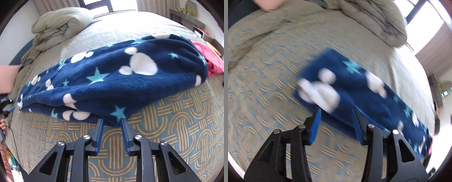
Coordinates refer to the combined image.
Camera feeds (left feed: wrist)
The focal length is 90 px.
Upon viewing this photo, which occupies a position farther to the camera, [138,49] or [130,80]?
[138,49]

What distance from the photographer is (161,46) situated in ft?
0.507

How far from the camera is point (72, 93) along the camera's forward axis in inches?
5.52

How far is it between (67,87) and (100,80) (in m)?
0.083

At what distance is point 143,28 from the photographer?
0.316 metres

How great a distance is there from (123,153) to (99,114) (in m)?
0.074

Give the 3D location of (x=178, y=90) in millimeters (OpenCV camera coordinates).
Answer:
(124, -14, 129)

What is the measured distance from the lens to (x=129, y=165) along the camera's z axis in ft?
0.345

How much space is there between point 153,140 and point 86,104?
0.420 feet

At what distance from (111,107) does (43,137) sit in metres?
0.206

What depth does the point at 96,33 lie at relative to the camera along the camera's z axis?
40.4 centimetres

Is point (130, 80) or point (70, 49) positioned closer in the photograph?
point (130, 80)

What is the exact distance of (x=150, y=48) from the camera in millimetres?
159

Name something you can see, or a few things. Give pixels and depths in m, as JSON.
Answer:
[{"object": "pants", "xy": [112, 72], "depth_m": 0.166}]

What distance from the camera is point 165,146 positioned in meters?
0.060

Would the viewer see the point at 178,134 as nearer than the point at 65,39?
Yes

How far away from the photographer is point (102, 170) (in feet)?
0.352

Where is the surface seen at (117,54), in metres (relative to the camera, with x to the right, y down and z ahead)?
(0.011, -0.091, 0.170)
